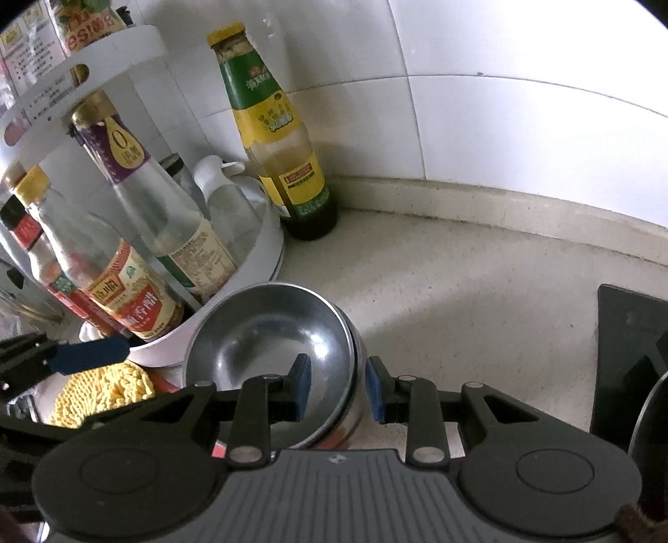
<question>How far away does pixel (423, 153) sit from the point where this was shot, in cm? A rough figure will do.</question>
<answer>30 cm.</answer>
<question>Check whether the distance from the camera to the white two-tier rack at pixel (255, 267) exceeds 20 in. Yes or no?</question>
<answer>No.</answer>
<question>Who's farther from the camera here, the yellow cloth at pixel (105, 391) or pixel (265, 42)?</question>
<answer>The yellow cloth at pixel (105, 391).</answer>
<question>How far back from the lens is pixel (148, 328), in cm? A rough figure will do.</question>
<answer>26 cm.</answer>
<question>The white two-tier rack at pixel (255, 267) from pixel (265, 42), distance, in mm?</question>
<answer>253 mm.</answer>
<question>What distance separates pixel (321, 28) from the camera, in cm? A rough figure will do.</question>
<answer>22 cm.</answer>
